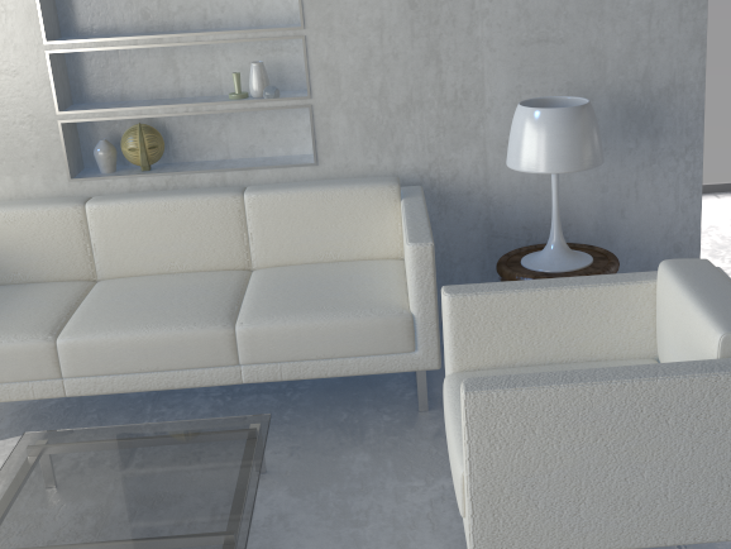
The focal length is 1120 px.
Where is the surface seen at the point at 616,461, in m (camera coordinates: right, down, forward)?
(0.57, 0.42, 2.48)

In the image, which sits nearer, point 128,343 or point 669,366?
point 669,366

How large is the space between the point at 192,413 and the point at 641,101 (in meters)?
2.03

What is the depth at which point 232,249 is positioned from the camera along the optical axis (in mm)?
4190

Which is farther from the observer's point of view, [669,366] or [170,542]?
[170,542]

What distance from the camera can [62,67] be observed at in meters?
4.38

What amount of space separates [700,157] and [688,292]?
1.73 meters

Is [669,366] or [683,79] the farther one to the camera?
[683,79]

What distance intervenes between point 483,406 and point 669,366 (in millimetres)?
434

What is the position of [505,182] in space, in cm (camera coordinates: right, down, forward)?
(54, -36, 435)

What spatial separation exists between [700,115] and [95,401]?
2.49 metres

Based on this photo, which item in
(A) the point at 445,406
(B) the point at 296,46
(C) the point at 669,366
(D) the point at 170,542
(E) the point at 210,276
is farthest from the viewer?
(B) the point at 296,46

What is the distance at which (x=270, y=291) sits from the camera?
390 cm

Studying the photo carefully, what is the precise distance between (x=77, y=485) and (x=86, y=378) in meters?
0.71

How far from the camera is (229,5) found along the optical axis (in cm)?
437

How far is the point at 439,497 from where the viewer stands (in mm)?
3187

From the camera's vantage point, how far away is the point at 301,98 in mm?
4256

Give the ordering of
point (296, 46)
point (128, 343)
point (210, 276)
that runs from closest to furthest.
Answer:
point (128, 343)
point (210, 276)
point (296, 46)

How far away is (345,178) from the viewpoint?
13.9 feet

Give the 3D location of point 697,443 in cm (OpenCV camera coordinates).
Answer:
(75, 38, 247)

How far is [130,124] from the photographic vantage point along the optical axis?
4510mm

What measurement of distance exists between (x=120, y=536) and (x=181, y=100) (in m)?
2.10

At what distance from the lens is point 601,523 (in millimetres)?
2529
